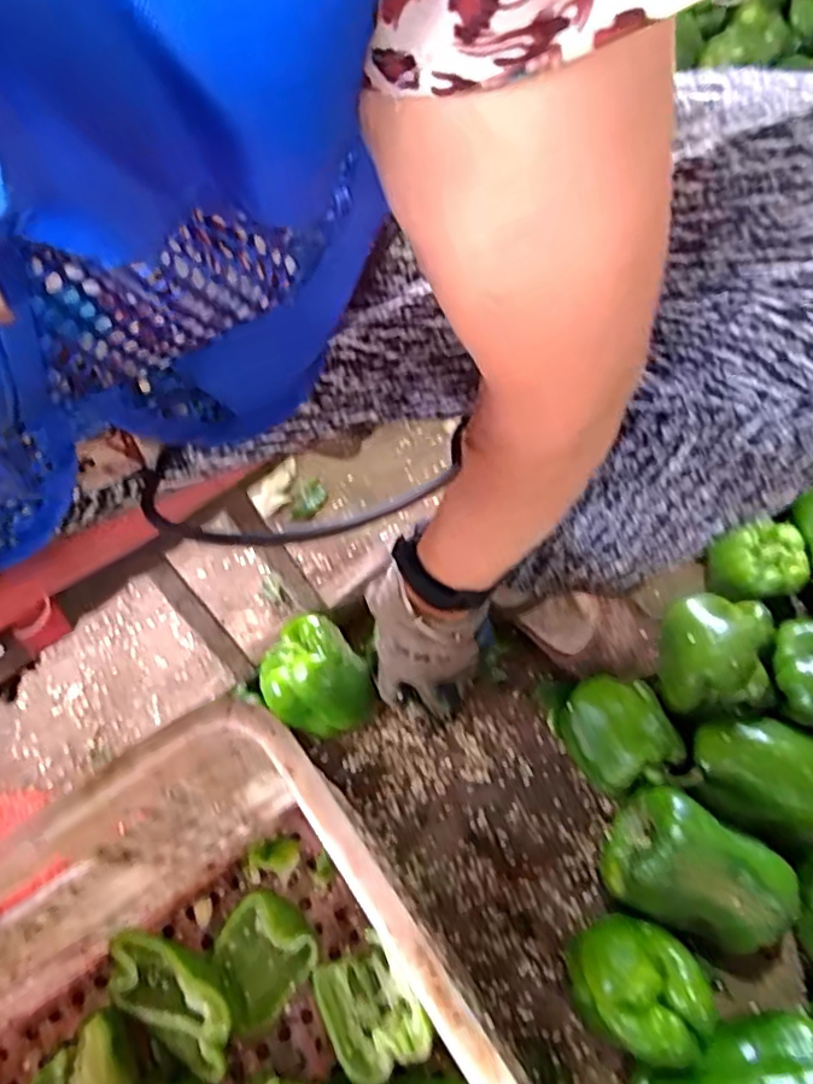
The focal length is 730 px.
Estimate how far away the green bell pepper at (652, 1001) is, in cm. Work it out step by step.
Edge pixels: (570, 939), (711, 1036)
Actual size ≈ 12.0 cm
Size in pixels = √((711 - 570)² + (1036 - 939)²) = 171 px
Depth = focal length × actual size / size in pixels = 730 × 12.0 / 171 = 51.2 cm
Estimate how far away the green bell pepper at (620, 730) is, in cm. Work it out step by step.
Edge pixels: (591, 677), (658, 784)
Actual size ≈ 10.2 cm
Size in pixels = √((658 - 591)² + (784 - 677)²) = 126 px
Depth = focal length × actual size / size in pixels = 730 × 10.2 / 126 = 59.1 cm
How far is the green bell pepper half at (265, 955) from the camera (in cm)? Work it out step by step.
Edge pixels: (309, 924), (233, 1029)
Actual size ≈ 9.7 cm
Size in pixels = √((309 - 233)² + (1029 - 924)²) = 130 px
Depth = focal length × actual size / size in pixels = 730 × 9.7 / 130 = 54.5 cm
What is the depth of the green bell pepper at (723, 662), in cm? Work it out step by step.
Edge pixels: (712, 593), (712, 717)
Actual size ≈ 9.9 cm
Size in pixels = 717 - 593 = 124 px
Depth = focal length × actual size / size in pixels = 730 × 9.9 / 124 = 58.3 cm
